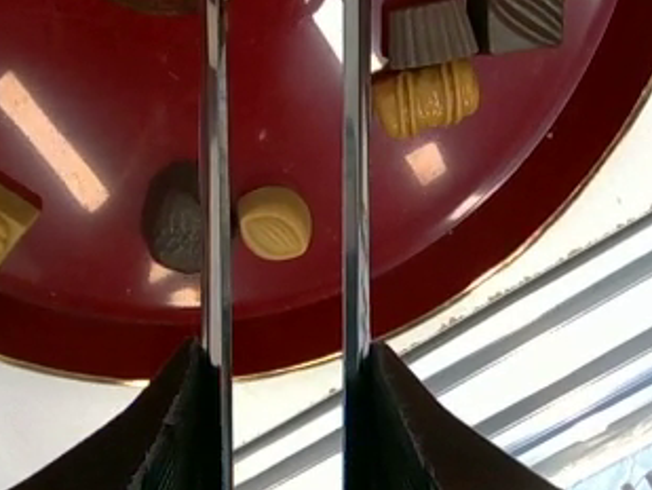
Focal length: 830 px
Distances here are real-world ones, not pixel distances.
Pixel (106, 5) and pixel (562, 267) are 17.6 centimeters apart.
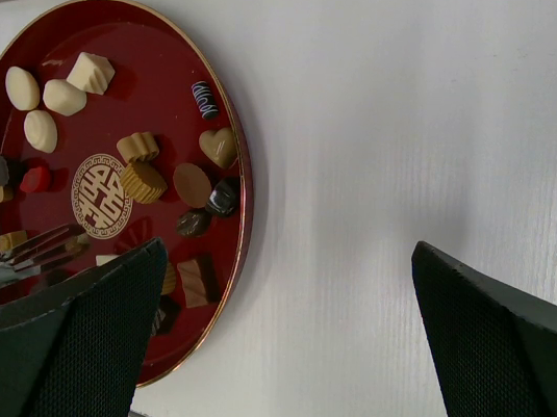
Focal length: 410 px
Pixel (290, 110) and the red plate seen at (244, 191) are 6.3 centimeters apart.
